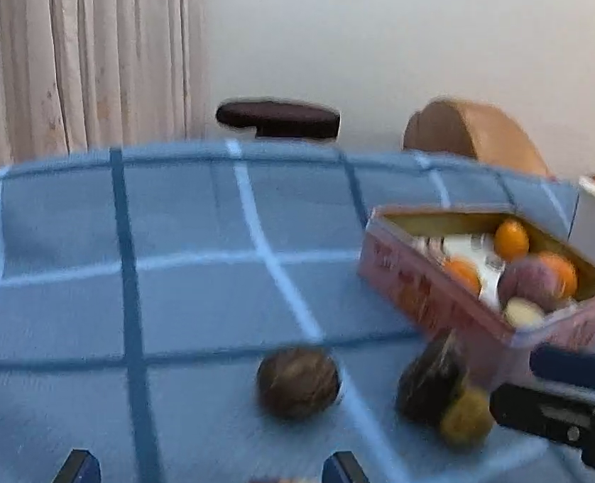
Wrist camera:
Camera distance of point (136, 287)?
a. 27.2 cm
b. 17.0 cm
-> a. 27.2 cm
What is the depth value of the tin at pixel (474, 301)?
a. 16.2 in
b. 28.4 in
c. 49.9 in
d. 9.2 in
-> d. 9.2 in
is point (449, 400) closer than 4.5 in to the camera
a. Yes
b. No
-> b. No
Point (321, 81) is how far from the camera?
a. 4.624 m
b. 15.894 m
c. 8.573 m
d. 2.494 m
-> d. 2.494 m
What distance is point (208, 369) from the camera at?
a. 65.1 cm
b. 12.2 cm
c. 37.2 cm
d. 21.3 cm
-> d. 21.3 cm
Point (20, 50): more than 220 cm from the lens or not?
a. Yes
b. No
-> b. No
